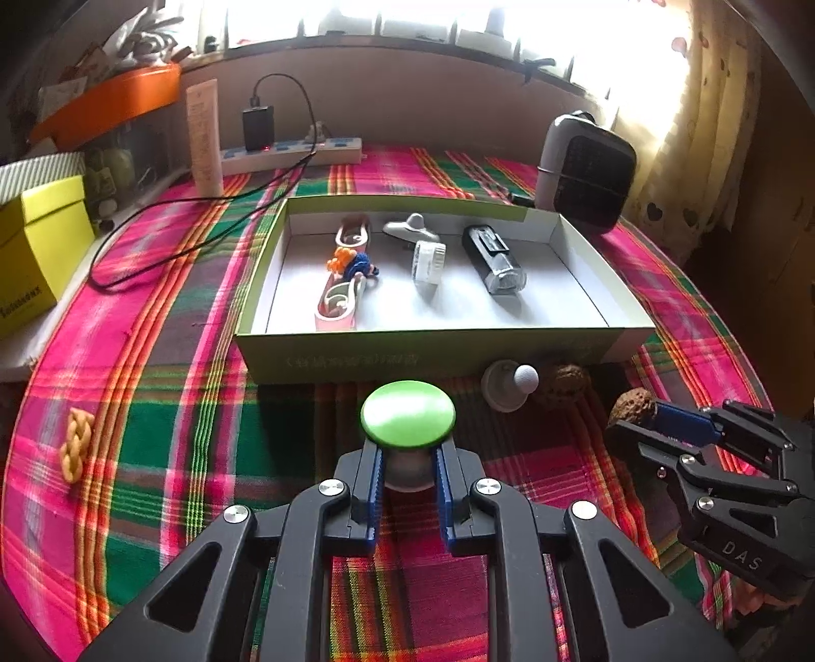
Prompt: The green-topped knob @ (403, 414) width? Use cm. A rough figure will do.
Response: around 3 cm

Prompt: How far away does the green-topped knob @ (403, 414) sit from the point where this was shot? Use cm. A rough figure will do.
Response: around 10 cm

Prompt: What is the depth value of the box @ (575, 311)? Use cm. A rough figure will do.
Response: around 21 cm

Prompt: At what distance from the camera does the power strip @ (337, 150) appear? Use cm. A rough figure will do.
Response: around 36 cm

